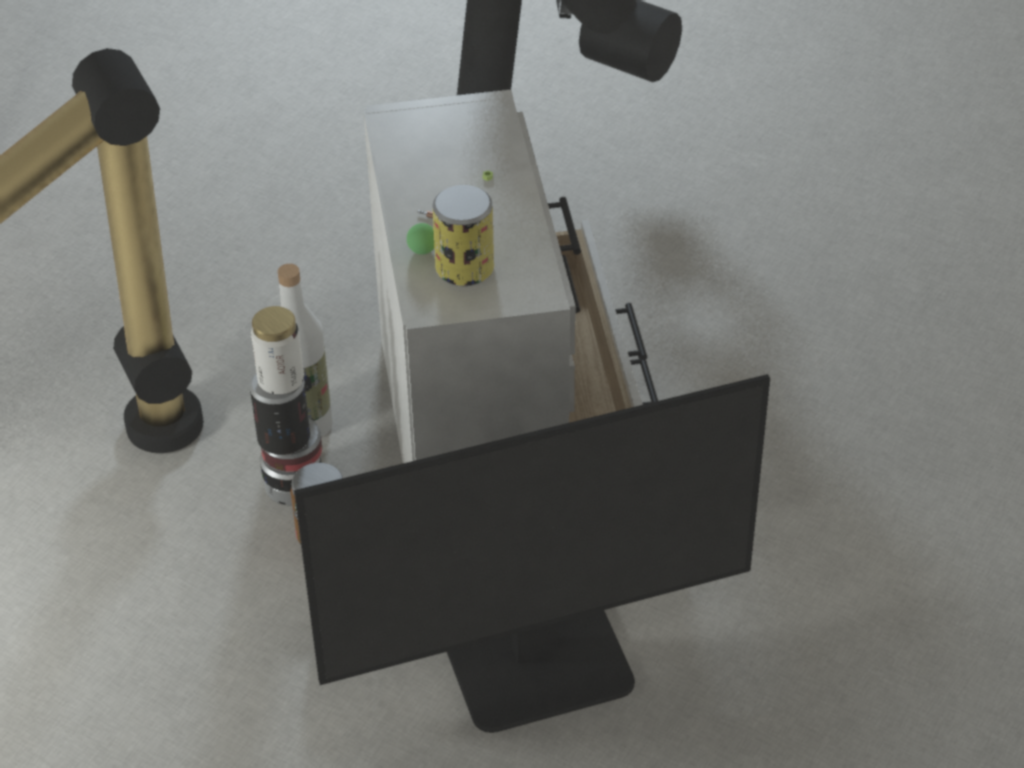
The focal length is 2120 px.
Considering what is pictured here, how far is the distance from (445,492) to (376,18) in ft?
5.078

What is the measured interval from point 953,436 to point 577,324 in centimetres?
56.8

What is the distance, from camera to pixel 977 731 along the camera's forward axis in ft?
8.884

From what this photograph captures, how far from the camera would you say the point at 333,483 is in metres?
2.421

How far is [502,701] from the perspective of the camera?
8.985 feet

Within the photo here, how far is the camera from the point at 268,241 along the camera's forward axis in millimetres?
3391

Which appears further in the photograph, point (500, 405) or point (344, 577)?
point (500, 405)

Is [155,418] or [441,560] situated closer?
[441,560]

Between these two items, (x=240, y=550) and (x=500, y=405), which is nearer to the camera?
(x=500, y=405)

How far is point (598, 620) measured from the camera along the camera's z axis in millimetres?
2830

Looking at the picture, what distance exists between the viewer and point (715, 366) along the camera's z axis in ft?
10.427

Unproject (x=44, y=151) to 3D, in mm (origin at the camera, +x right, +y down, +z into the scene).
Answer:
(-581, -289, 2639)

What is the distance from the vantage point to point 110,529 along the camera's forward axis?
116.83 inches

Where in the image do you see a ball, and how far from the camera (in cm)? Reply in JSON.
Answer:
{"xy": [421, 238], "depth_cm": 267.5}

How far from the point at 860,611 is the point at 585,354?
0.531m

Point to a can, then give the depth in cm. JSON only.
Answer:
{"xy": [280, 419], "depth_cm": 286.3}

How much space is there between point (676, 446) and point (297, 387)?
1.860ft

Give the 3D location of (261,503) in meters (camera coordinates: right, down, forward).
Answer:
(-0.354, 0.169, 2.998)

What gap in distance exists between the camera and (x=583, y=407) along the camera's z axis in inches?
116.02
